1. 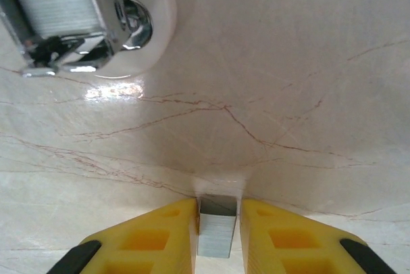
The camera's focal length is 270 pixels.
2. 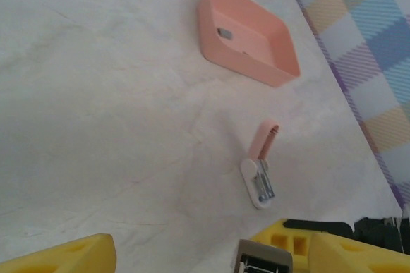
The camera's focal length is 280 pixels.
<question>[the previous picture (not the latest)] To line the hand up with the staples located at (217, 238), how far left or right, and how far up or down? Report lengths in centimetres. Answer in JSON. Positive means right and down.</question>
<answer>{"right_cm": 0.0, "down_cm": 1.1}</answer>
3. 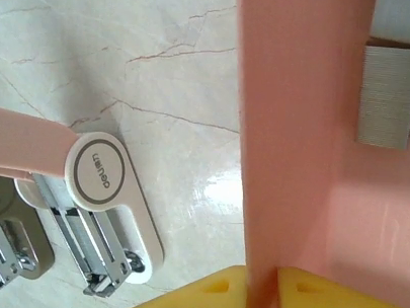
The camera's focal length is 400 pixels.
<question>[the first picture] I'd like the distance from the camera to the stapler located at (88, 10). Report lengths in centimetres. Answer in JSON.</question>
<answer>{"answer_cm": 3.9}</answer>
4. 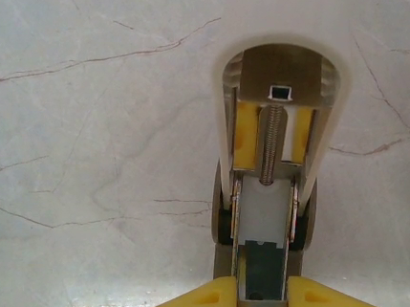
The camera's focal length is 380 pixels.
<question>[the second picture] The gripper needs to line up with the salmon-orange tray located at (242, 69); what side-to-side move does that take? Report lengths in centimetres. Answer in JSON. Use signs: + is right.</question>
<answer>{"right_cm": 5.0}</answer>
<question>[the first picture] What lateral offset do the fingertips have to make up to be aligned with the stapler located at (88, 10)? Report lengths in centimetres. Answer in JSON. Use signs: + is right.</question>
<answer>{"right_cm": -2.0}</answer>
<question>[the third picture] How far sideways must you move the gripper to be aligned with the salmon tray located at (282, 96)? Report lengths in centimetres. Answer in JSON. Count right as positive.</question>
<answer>{"right_cm": 0.3}</answer>
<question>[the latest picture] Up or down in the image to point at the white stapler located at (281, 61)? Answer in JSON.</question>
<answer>{"answer": "up"}</answer>
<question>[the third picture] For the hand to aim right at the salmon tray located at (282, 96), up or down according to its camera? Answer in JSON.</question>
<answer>{"answer": "up"}</answer>
